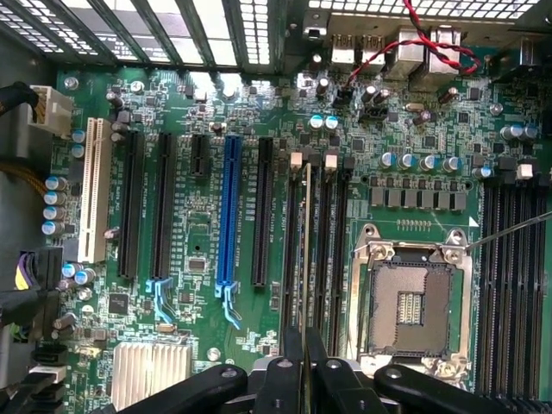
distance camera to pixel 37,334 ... 19 cm
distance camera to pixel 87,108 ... 21 cm
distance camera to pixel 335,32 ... 20 cm
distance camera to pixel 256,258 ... 21 cm
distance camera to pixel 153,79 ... 21 cm
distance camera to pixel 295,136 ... 21 cm
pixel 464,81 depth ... 22 cm
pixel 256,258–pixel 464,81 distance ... 17 cm
